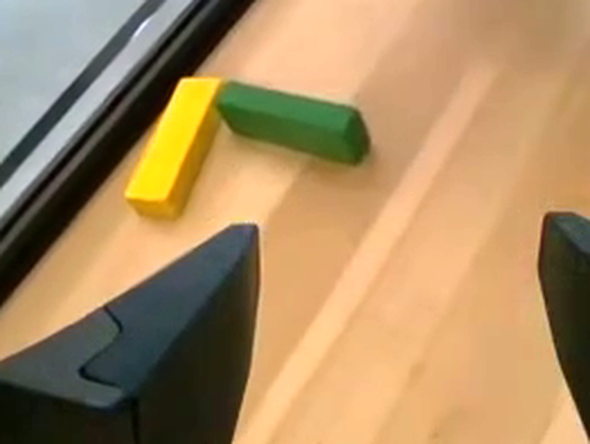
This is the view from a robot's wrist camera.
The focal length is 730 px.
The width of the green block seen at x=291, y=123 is 1 inch.
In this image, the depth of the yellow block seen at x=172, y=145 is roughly 14 inches.
